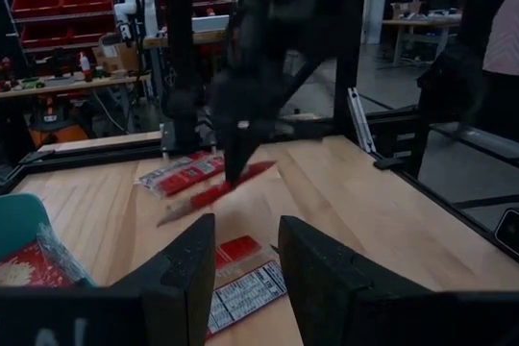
On which side, left or right, of the fingers is the basket at column 6, row 217?
left
How far ahead of your fingertips is the basket at column 6, row 217, counting only the way the gripper faces? (in mm)
197
